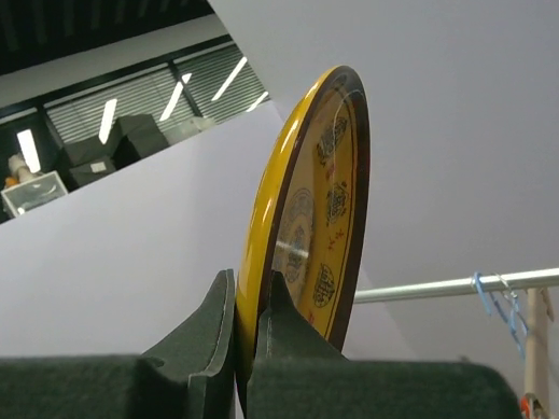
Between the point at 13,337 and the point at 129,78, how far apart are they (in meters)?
2.30

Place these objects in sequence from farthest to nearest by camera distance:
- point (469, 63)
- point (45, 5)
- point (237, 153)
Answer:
point (45, 5) → point (237, 153) → point (469, 63)

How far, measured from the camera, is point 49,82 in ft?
7.98

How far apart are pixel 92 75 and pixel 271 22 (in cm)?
207.5

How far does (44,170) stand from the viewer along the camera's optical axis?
2.33 meters

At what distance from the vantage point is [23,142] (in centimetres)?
233.6

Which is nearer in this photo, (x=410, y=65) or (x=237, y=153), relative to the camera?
(x=410, y=65)

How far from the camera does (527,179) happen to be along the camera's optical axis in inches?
23.37

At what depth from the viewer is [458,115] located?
2.075 feet

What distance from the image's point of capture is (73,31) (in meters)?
2.38

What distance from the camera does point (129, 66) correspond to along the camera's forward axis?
2685 mm

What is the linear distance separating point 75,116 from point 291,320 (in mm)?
2738

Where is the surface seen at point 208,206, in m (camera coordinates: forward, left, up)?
(0.884, 0.149, 0.006)

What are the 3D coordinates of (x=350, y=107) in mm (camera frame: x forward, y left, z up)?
(190, -31, 45)

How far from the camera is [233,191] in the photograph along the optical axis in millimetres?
912

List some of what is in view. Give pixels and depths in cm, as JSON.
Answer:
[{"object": "yellow patterned plate", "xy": [316, 213], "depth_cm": 19.6}]

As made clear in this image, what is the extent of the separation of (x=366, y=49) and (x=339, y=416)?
744 millimetres
